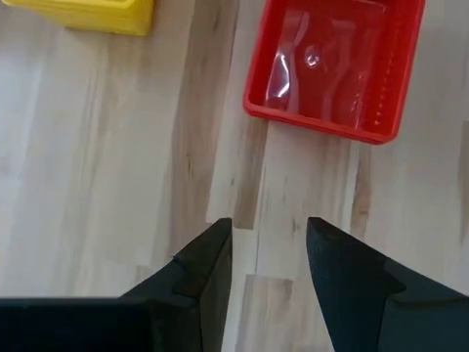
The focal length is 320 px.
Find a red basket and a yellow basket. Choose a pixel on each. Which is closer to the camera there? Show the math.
Red basket: at (327, 81), depth: about 30.1 cm
Yellow basket: at (117, 16), depth: about 25.0 cm
Compare the depths: 25.0 < 30.1
Answer: yellow basket
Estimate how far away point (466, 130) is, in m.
0.301
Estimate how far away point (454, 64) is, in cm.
30.6
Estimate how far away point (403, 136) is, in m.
0.301
